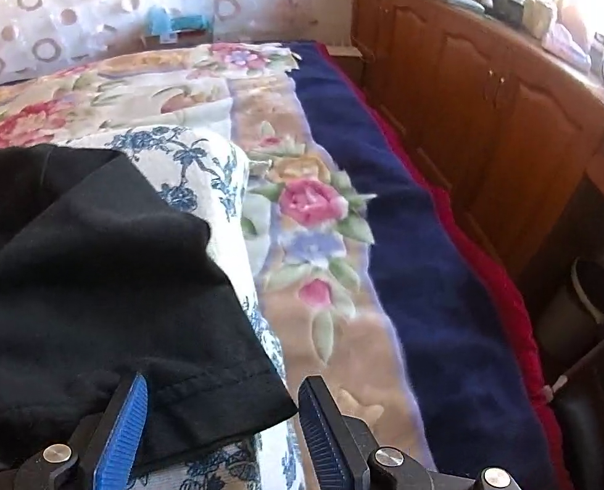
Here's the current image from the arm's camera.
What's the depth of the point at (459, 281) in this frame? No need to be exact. I'd estimate 51 cm.
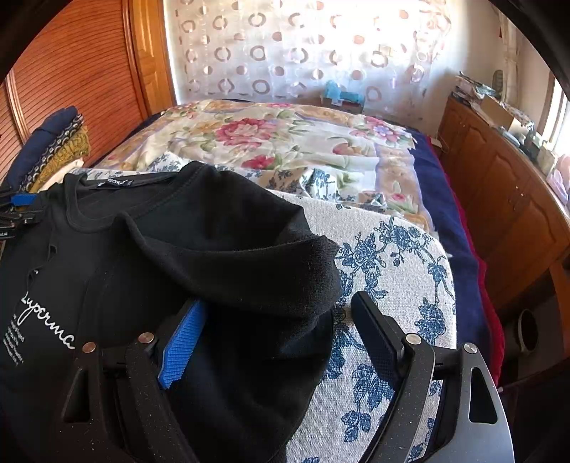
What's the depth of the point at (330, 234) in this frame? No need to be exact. I'd estimate 15 cm.
